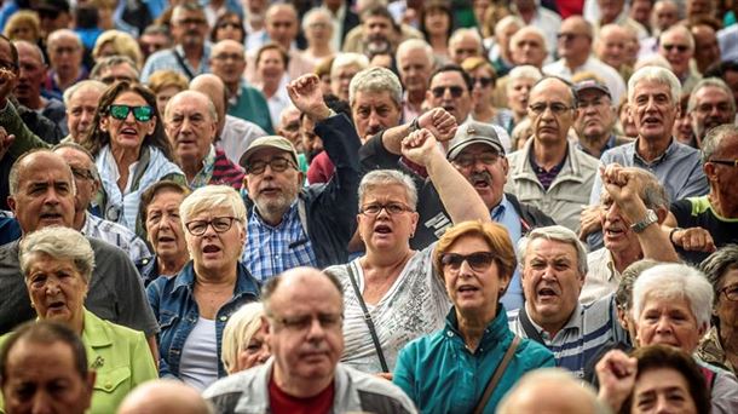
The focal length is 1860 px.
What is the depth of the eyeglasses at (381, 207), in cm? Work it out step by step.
Opposite edges: (358, 211), (413, 210)
Physical size ≈ 27.5 cm
Apparent size = √((413 − 358)² + (211 − 210)²) = 55 px
Depth = focal length × physical size / apparent size = 1860 × 27.5 / 55 = 930.0 cm
